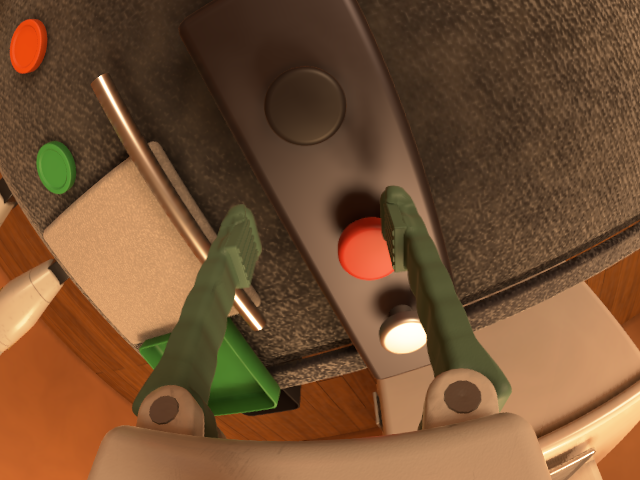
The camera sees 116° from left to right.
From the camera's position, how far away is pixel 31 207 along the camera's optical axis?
252 mm

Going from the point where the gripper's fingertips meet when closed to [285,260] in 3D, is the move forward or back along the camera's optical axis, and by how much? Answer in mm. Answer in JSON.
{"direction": "forward", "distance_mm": 105}

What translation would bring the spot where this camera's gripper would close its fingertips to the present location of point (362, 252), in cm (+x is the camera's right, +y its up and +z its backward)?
(2.8, -1.8, -2.2)

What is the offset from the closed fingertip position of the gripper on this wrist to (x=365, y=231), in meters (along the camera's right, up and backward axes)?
(0.029, -0.005, -0.014)

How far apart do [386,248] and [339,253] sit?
0.030 meters

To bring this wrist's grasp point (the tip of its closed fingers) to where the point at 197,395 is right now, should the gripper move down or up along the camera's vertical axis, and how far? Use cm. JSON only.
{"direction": "down", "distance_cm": 5.6}

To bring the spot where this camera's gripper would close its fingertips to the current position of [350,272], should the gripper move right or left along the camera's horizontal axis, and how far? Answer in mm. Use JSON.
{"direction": "right", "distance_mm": 21}

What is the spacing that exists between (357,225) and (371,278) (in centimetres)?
4.0

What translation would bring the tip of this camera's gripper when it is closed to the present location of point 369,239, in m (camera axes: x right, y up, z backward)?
(0.032, -0.009, -0.017)

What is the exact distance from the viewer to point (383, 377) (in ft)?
1.042

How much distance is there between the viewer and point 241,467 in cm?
4.7

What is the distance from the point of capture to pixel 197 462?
4.8 centimetres

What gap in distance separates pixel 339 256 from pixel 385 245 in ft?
0.099

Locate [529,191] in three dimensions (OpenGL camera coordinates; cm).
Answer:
(19.0, 4.4, -24.2)

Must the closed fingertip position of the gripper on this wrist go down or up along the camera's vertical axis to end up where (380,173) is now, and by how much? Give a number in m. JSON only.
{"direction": "up", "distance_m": 0.034}

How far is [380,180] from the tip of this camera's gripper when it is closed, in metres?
0.058

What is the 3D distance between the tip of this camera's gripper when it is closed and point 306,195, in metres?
0.041

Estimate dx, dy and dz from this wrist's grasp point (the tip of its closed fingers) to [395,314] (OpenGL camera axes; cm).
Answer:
(6.1, -6.9, -6.4)

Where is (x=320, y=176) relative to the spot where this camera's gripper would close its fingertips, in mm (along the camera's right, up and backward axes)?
(1, 32, -28)

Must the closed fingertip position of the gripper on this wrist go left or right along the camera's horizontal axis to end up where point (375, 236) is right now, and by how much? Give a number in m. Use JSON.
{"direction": "right", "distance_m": 0.035}
